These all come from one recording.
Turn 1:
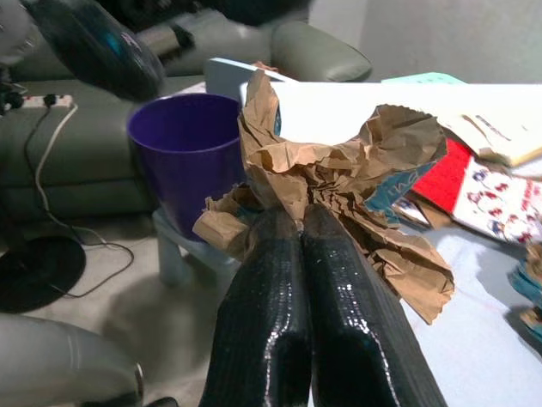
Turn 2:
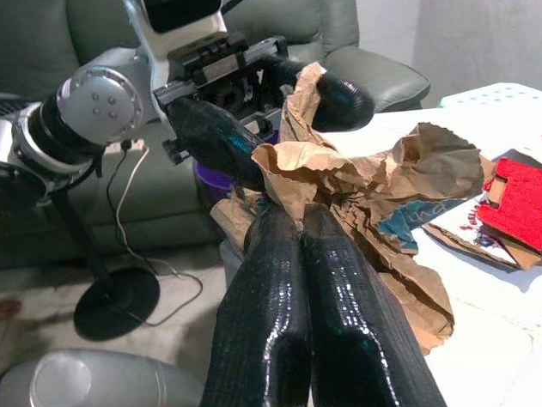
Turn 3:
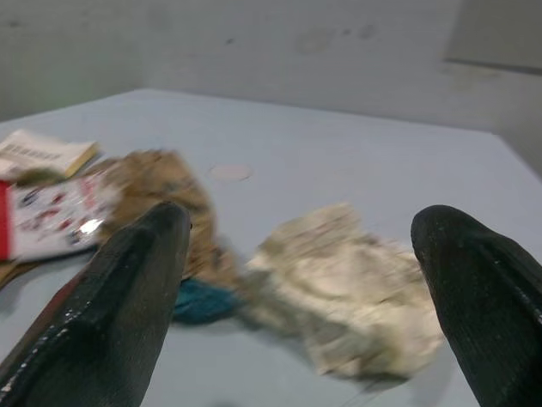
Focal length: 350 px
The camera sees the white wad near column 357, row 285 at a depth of 216 millimeters.
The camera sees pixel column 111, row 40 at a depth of 844 millimeters.
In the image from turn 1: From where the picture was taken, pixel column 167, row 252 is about 1054 millimeters away.
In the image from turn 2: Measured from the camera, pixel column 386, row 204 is 112 millimeters away.
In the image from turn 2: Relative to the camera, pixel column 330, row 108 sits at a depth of 144 millimeters.
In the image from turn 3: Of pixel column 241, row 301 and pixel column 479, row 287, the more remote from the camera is pixel column 241, row 301.
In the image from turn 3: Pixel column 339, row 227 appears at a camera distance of 232 millimeters.
